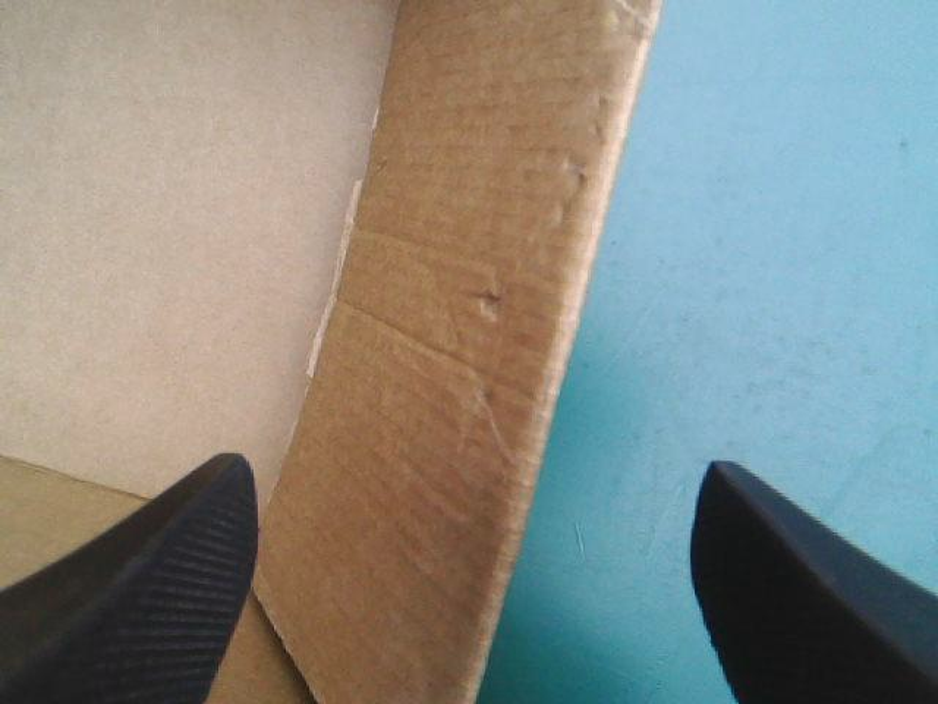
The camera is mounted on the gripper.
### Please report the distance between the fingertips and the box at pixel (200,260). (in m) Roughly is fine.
0.15 metres

